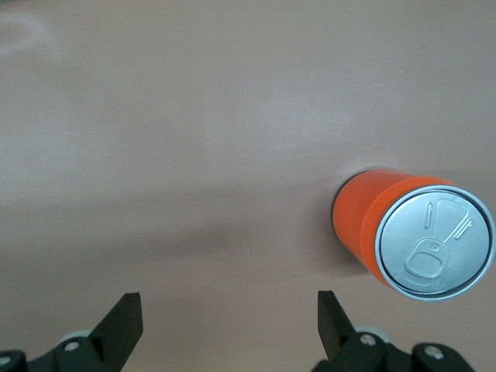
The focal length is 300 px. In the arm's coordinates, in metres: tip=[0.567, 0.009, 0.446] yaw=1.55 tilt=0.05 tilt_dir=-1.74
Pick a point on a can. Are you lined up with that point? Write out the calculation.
Can: pixel (421, 232)
Going straight down, the gripper lands at: (254, 192)
Error right in the image ≈ 0.234 m
Error up in the image ≈ -0.031 m
Image right, in the arm's axes = (cos(yaw), sin(yaw)) = (cos(1.55), sin(1.55)) = (0.021, 1.000)
Image up, in the arm's axes = (-sin(yaw), cos(yaw)) = (-1.000, 0.021)
Move = error right × image right + error up × image up = 0.234 × (0.021, 1.000) + (-0.031) × (-1.000, 0.021) = (0.036, 0.233) m
Goal = tip + move = (0.567, 0.009) + (0.036, 0.233) = (0.603, 0.242) m
Distance to move = √(0.036² + 0.233²) = 0.236 m
Lined up (within 0.02 m)? 0.236 ≥ 0.02, so no
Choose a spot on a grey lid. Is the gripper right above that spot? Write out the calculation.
Grey lid: pixel (435, 239)
Going straight down, the gripper lands at: (254, 192)
Error right in the image ≈ 0.252 m
Error up in the image ≈ -0.040 m
Image right, in the arm's axes = (cos(yaw), sin(yaw)) = (cos(1.55), sin(1.55)) = (0.021, 1.000)
Image up, in the arm's axes = (-sin(yaw), cos(yaw)) = (-1.000, 0.021)
Move = error right × image right + error up × image up = 0.252 × (0.021, 1.000) + (-0.040) × (-1.000, 0.021) = (0.045, 0.251) m
Goal = tip + move = (0.567, 0.009) + (0.045, 0.251) = (0.612, 0.260) m
Distance to move = √(0.045² + 0.251²) = 0.255 m
Lined up (within 0.02 m)? 0.255 ≥ 0.02, so no
